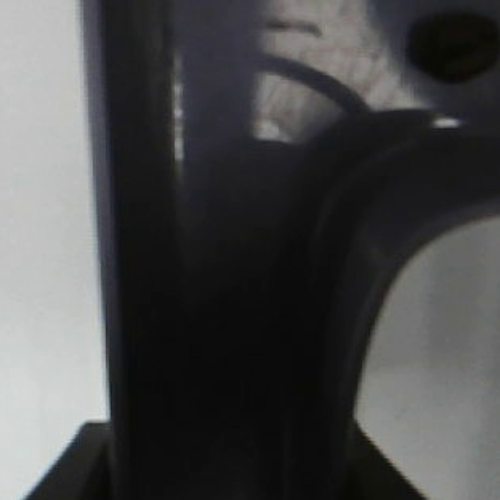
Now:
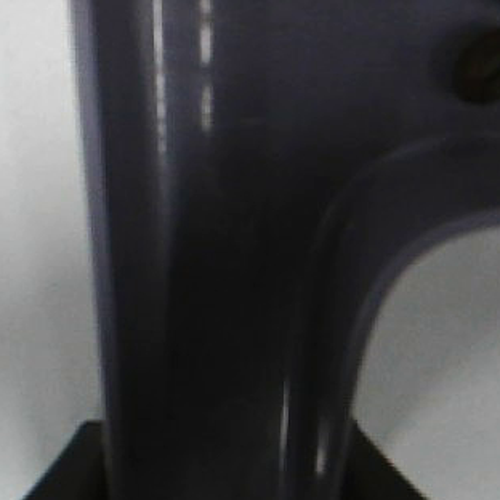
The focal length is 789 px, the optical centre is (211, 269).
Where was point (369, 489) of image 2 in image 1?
on the gripper
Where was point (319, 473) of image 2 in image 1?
on the gripper
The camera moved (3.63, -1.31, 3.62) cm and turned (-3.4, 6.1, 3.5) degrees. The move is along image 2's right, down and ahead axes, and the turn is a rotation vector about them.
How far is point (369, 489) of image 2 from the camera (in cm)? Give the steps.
In image 1: it moves with the camera, so can't triangulate
Depth ~ 9.4 cm
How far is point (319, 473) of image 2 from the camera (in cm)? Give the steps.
In image 1: it moves with the camera, so can't triangulate
Depth ~ 11.0 cm
